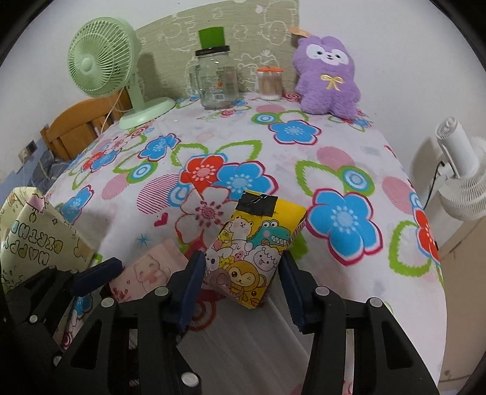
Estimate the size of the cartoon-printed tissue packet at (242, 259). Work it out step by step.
Physical span ≈ 7.2 cm
Edges: (223, 294), (278, 197)
Span in pixels = √((278 - 223)² + (294 - 197)²) = 112 px
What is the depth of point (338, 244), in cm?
13.9
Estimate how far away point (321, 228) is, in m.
0.15
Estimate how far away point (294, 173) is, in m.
0.20
